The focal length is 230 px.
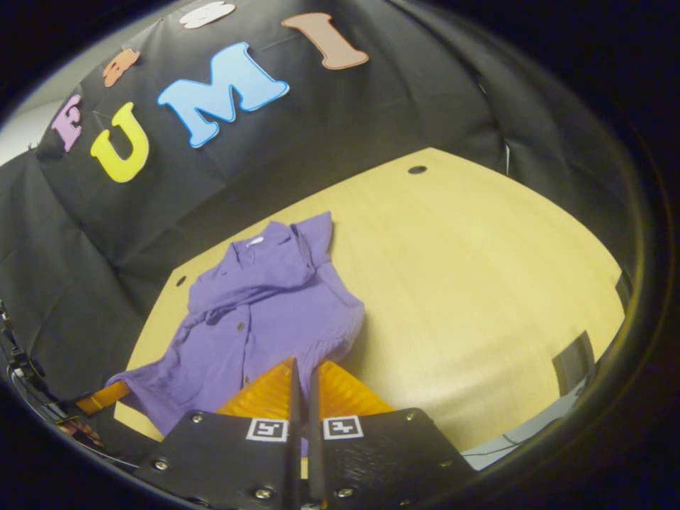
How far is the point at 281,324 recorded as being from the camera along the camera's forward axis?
32.1cm

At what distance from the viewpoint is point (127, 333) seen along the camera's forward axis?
67.6 centimetres

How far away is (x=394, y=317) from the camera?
269 mm

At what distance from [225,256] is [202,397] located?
0.443 m

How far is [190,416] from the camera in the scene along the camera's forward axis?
0.051m

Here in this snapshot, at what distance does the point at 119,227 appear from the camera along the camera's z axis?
23.33 inches

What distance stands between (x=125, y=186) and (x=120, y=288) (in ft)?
1.929

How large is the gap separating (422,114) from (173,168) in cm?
80.1

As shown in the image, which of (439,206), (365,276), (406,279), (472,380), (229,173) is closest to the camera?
(472,380)

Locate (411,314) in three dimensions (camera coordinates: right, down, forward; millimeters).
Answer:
(90, 81, 262)

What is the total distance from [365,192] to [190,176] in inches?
20.97

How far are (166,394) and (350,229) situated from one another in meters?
0.504

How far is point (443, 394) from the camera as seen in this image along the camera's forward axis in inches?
6.68

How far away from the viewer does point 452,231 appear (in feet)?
1.106

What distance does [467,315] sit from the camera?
0.228 metres

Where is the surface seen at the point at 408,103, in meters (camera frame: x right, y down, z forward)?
(0.232, -0.514, 0.522)

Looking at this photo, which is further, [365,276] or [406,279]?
[365,276]

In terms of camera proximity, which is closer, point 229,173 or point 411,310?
point 411,310

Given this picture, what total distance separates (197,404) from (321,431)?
32.1 centimetres

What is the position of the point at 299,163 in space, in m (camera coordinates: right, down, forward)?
(-0.107, -0.302, 0.605)

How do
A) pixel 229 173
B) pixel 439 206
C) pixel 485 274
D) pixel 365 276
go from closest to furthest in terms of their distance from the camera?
pixel 485 274 → pixel 365 276 → pixel 439 206 → pixel 229 173

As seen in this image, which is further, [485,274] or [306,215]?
[306,215]

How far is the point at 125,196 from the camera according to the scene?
52.4 cm
